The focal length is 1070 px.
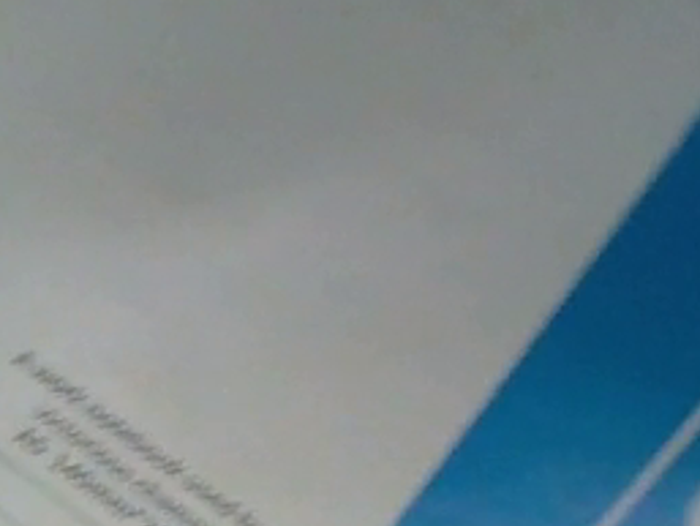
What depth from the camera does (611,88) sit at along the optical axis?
0.334ft

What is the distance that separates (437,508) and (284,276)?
0.03m

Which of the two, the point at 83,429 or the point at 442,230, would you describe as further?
the point at 83,429

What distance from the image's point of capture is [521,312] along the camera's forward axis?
0.367 ft

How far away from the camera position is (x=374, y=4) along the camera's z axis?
0.10m

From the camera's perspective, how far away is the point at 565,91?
103 mm

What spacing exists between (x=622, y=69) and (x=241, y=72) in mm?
39

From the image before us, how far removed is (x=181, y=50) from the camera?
0.11m

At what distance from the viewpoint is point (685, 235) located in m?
0.10

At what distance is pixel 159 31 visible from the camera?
11.3 centimetres

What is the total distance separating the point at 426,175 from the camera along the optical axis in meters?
0.11

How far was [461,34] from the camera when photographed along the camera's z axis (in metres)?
0.10

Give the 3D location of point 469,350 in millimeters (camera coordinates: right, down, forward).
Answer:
(13, 9, 115)

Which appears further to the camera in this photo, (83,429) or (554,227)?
(83,429)

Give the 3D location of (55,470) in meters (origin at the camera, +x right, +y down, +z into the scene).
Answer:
(-0.038, 0.026, 0.138)

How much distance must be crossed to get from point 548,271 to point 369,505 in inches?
1.41

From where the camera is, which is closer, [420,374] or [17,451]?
[420,374]

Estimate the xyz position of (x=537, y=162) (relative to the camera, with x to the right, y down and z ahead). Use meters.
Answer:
(0.018, -0.010, 0.106)
